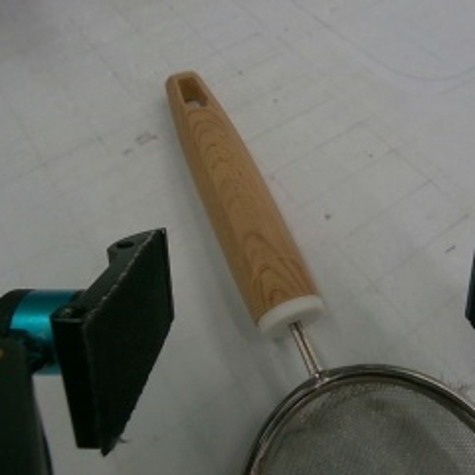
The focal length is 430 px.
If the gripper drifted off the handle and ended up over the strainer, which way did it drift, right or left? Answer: right
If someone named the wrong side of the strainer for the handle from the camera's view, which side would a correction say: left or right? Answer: left
